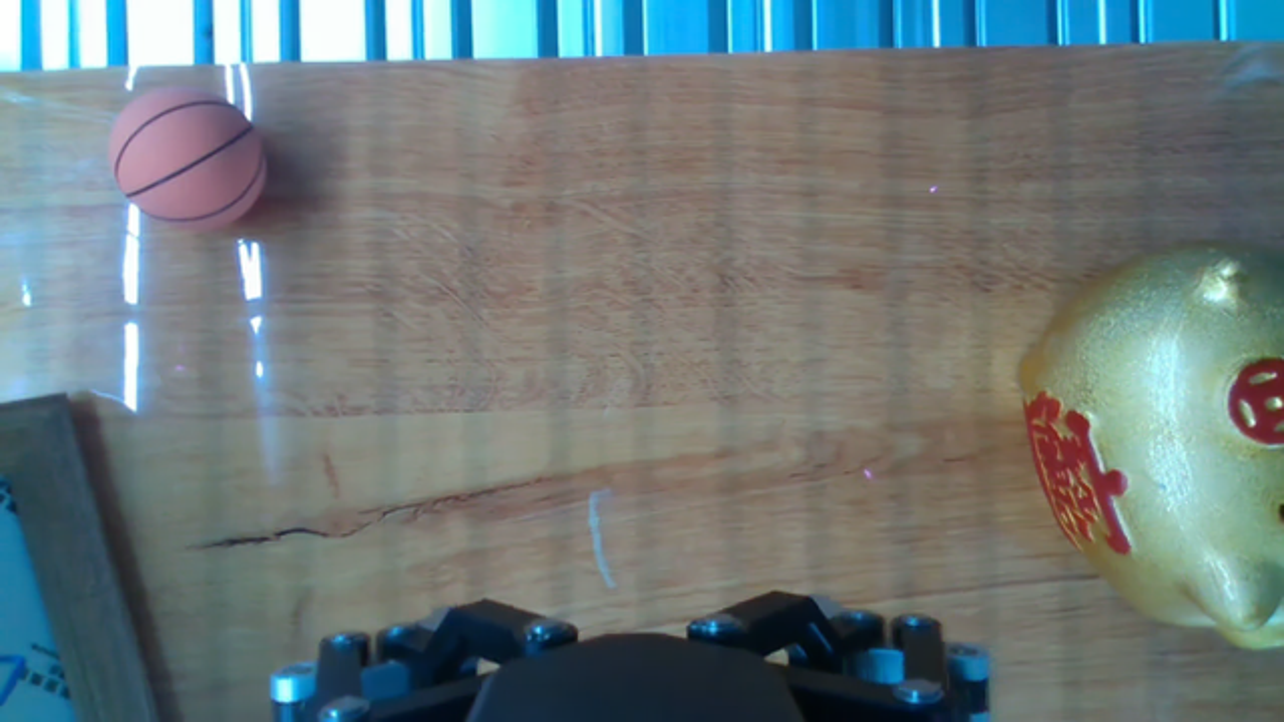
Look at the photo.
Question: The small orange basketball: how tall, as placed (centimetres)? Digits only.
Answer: 5.9

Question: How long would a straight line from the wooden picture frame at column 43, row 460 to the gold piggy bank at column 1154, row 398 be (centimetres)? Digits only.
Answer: 45.4

